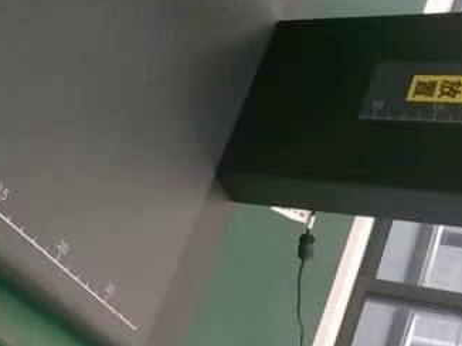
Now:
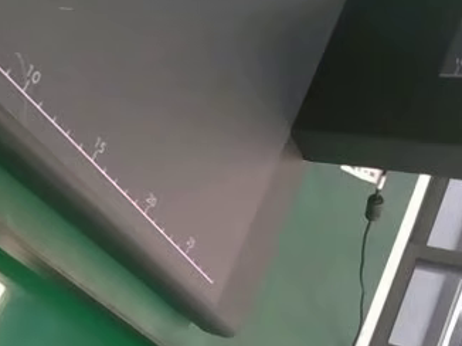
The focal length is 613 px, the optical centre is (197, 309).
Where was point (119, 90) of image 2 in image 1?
[23, 136]
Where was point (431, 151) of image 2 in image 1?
[353, 191]
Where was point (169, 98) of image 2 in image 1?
[79, 143]
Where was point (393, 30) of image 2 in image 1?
[313, 74]
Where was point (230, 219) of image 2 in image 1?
[153, 263]
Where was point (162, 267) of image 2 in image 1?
[79, 315]
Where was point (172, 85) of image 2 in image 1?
[82, 130]
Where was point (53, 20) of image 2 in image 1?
out of view
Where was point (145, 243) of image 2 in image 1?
[59, 291]
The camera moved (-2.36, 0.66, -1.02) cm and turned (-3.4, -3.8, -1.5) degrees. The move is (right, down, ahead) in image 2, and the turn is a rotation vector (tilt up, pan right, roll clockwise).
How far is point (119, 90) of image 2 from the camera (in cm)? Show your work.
Match in image 1: (23, 136)
Lens distortion: small
Without the rotation = (23, 136) rotated by (3.4, 3.8, 1.5) degrees = (68, 95)
Shift in x = 68 - 119 = -51 px
Pixels from centre = 68 - 197 = -129 px
Depth = (focal length * move right - pixels from centre * move ahead) / shift = (613 * (-2.36) - (-129) * (-1.02)) / (-51) = (-1446.68 - 131.58) / (-51) = -1578.26 / (-51) = 30.9 cm
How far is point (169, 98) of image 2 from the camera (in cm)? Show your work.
Match in image 1: (79, 143)
Lens distortion: small
Without the rotation = (79, 143) rotated by (3.4, 3.8, 1.5) degrees = (124, 103)
Shift in x = 124 - 169 = -45 px
Pixels from centre = 124 - 197 = -73 px
Depth = (focal length * move right - pixels from centre * move ahead) / shift = (613 * (-2.36) - (-73) * (-1.02)) / (-45) = (-1446.68 - 74.46) / (-45) = -1521.14 / (-45) = 33.8 cm
